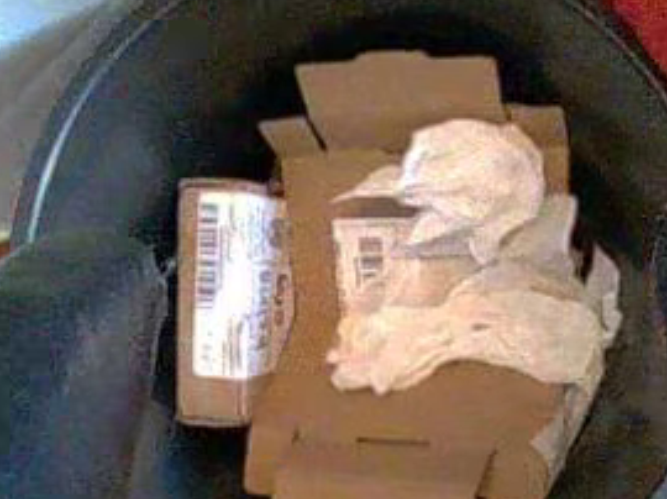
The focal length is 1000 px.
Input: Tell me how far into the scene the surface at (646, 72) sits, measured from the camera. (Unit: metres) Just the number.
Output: 0.415
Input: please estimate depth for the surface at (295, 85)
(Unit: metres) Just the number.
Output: 0.517
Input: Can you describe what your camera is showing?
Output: I'm looking down into a dark round bin that holds brown cardboard packaging, a small box with a white barcode label, and some crumpled pale material.
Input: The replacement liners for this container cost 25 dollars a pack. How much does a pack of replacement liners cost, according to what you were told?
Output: A pack of replacement liners costs 25 dollars.
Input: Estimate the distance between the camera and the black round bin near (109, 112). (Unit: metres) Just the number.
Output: 0.468
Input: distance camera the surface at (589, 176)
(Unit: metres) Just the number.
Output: 0.481
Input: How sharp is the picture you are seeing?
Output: It is blurry and grainy, so the small print can't be read.
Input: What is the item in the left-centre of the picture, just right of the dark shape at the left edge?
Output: It is a small brown cardboard box with a white barcode label.
